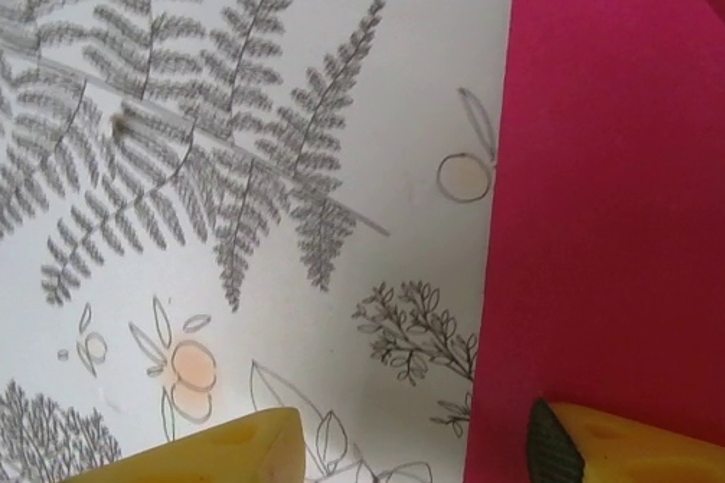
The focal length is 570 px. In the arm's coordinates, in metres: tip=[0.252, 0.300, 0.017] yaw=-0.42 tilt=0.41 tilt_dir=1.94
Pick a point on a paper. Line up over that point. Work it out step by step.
Paper: pixel (225, 85)
Going straight down, the gripper lands at: (430, 412)
Gap right in the image ≈ -0.036 m
Gap up in the image ≈ 0.058 m
Image right, in the arm's axes = (cos(yaw), sin(yaw)) = (cos(-0.42), sin(-0.42)) = (0.913, -0.408)
Image up, in the arm's axes = (-sin(yaw), cos(yaw)) = (0.408, 0.913)
Move = gap right * image right + gap up * image up = -0.036 * (0.913, -0.408) + 0.058 * (0.408, 0.913) = (-0.009, 0.068) m
Target = tip + move = (0.252, 0.300) + (-0.009, 0.068) = (0.243, 0.368) m
Length of the move = sqrt((-0.009)^2 + 0.068^2) = 0.069 m
Lined up before the move (within 0.02 m)? 0.069 >= 0.02, so no
